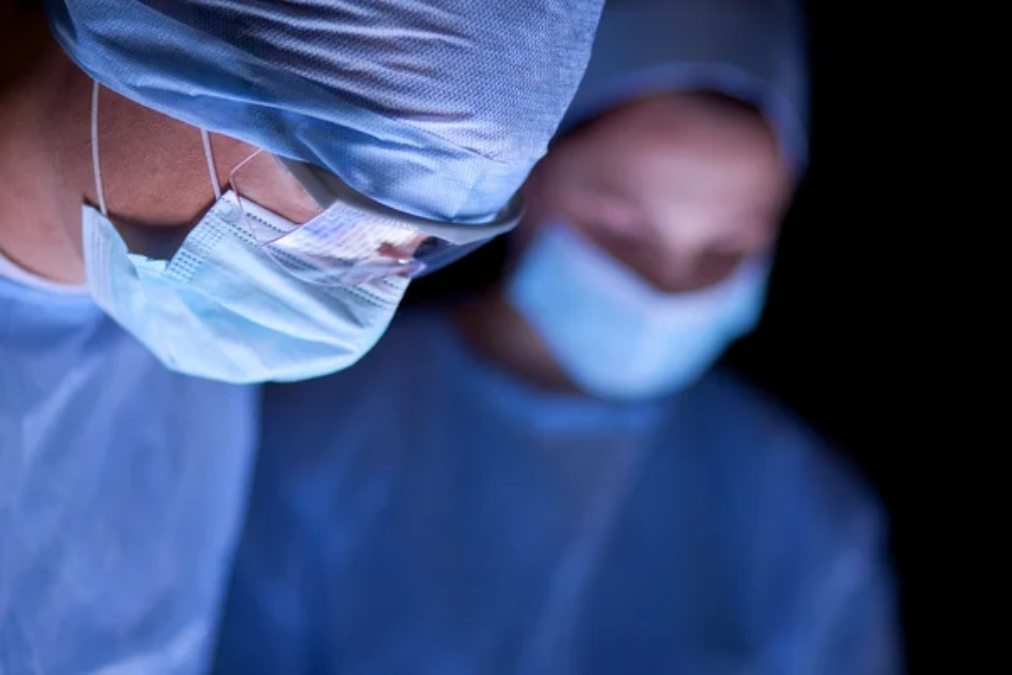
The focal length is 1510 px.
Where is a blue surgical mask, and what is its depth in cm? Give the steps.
Pixel: (233, 304)
Endpoints: (88, 267), (378, 338)
Size in the image = sqrt((378 - 88)^2 + (338 - 267)^2) = 299 px
Physical size ≈ 13.5 cm
Distance from the camera = focal length * physical size / size in the image = 1510 * 13.5 / 299 = 68.2 cm
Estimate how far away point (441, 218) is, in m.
0.67
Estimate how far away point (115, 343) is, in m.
0.74
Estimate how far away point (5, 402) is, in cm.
70.2
